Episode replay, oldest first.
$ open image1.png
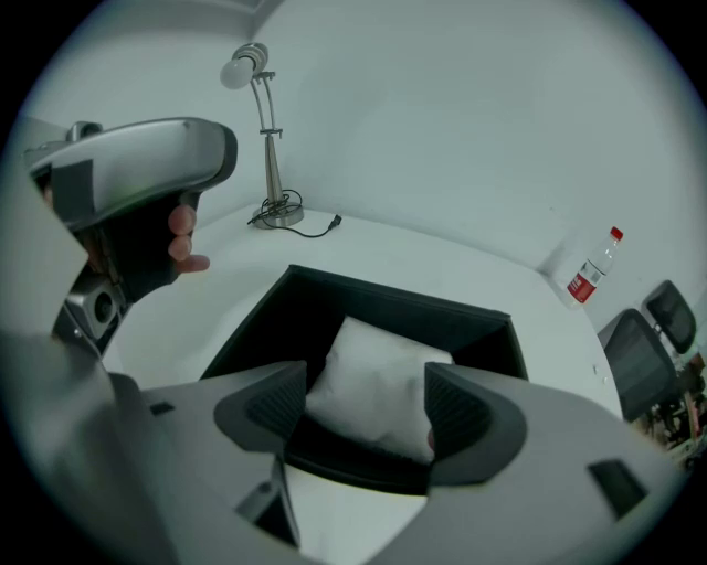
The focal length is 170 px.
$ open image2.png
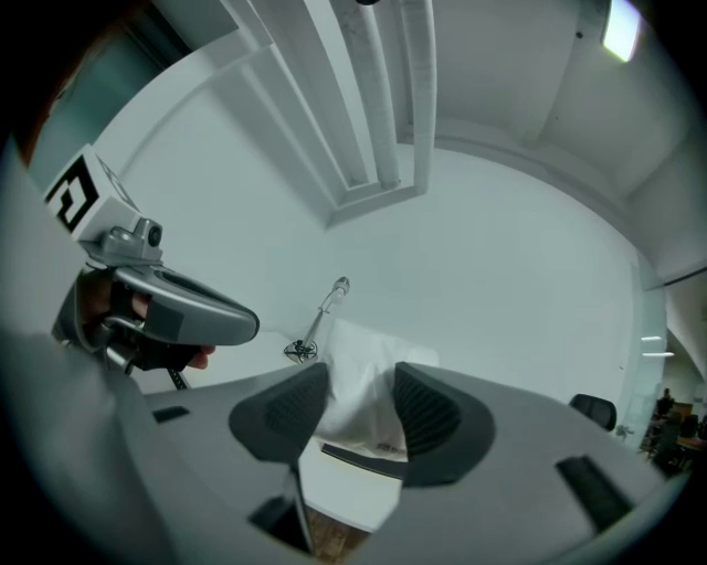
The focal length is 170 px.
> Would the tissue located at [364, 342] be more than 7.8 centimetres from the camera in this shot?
Yes
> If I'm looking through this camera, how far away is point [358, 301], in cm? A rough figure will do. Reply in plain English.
85 centimetres, roughly.
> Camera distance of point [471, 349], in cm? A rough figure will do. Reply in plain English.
Looks like 64 centimetres.
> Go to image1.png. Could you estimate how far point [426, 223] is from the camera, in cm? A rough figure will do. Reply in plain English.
Point [426, 223] sits about 42 centimetres away.
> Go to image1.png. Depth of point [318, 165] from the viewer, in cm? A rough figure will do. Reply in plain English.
45 centimetres.
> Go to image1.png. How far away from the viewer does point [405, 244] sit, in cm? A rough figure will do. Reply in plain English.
The depth is 37 centimetres.
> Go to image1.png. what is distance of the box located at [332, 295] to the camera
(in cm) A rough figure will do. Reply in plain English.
Depth: 14 centimetres.
